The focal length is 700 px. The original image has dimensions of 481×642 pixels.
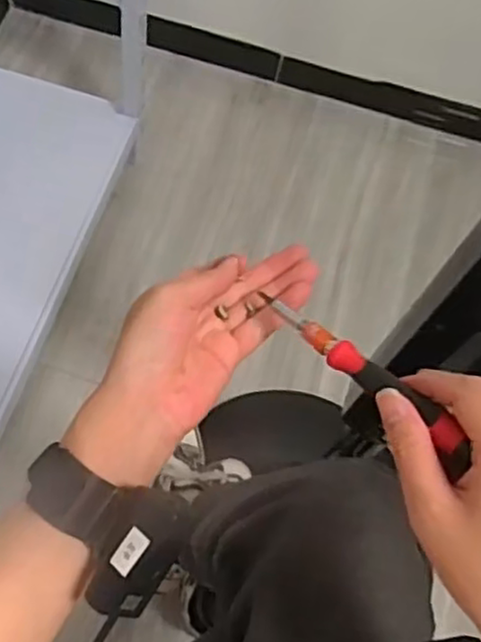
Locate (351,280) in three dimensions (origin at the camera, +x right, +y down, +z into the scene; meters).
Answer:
(0.203, -0.073, 1.343)

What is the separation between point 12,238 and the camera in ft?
4.168

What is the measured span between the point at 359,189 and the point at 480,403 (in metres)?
1.162

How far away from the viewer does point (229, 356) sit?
0.423 m

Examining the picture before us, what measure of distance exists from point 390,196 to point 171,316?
1.111 m

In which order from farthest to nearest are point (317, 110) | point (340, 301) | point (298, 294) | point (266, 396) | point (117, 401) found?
1. point (317, 110)
2. point (340, 301)
3. point (266, 396)
4. point (298, 294)
5. point (117, 401)

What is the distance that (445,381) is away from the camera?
1.138 feet

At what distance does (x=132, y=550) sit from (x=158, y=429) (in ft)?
0.218

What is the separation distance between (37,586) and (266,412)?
85.4 cm

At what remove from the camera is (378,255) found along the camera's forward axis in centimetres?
135.7

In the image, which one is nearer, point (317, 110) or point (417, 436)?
point (417, 436)

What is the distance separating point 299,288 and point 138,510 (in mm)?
168

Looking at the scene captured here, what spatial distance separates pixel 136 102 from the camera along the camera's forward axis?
127.4 cm

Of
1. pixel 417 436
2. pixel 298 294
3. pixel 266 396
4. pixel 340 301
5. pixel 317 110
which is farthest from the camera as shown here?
pixel 317 110

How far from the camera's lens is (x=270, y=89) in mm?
1559

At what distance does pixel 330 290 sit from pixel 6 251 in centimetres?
60.6

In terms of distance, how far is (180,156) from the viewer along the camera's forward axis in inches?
57.12

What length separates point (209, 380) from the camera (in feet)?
1.329

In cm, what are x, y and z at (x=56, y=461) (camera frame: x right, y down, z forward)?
(-10.2, 7.8, 37.1)

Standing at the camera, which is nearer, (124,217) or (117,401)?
(117,401)

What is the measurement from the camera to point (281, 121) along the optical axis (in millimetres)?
1539

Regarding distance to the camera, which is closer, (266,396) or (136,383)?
(136,383)

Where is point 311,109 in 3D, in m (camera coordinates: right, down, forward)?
(0.148, -0.453, 1.565)
